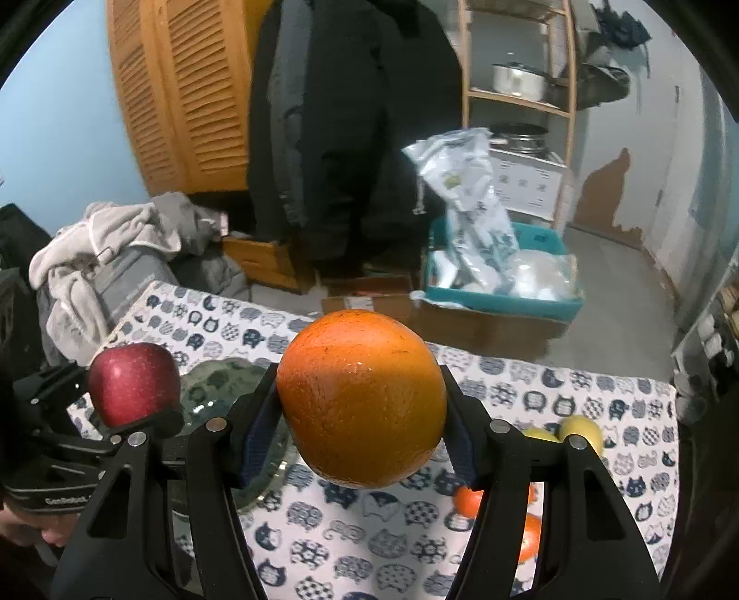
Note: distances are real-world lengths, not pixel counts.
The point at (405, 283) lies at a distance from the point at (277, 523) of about 0.702 metres.
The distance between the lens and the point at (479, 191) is 0.568 metres.
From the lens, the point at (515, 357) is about 0.609 metres away.
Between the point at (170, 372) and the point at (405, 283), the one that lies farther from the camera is the point at (405, 283).
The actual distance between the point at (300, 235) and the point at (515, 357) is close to 0.630 metres.
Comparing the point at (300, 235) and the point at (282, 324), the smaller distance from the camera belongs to the point at (282, 324).
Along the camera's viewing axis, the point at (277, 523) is 0.240 metres out.
